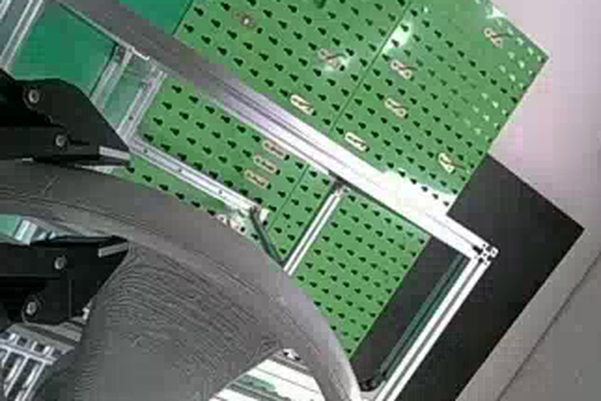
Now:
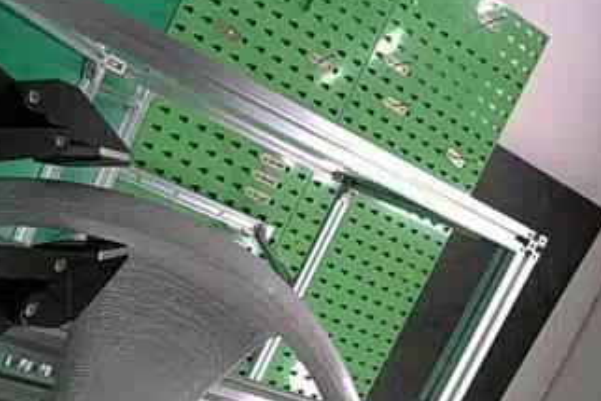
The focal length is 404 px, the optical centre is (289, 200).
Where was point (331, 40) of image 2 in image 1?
[341, 38]
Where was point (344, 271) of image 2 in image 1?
[330, 258]
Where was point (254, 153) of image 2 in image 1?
[257, 139]
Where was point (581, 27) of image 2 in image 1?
[581, 49]
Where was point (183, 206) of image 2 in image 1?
[186, 182]
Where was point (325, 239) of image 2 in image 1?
[316, 227]
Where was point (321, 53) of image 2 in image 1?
[331, 50]
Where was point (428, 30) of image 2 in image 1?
[434, 38]
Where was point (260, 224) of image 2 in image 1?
[256, 206]
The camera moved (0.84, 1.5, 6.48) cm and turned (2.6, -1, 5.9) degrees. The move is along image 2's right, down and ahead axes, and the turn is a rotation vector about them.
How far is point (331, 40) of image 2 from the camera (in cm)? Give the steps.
Same point in image 1: (341, 38)
Lens distortion: small
With the camera's turn undone = (341, 38) rotated by (-2.6, 1, -5.9) degrees = (331, 54)
Disparity in y = 54 - 40 = 14 px
Pixels from centre = 54 - 200 = -146 px
Depth = (focal length * move down - pixels from centre * move ahead) / disparity = (404 * 1.5 - (-146) * 6.48) / 14 = (606 - (-946.08)) / 14 = 1552.08 / 14 = 110.9 cm
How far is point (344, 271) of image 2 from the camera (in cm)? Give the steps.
Same point in image 1: (330, 258)
Lens distortion: small
With the camera's turn undone = (330, 258) rotated by (-2.6, 1, -5.9) degrees = (344, 272)
Disparity in y = 272 - 271 = 1 px, too small to triangulate
Depth ~ 121.3 cm
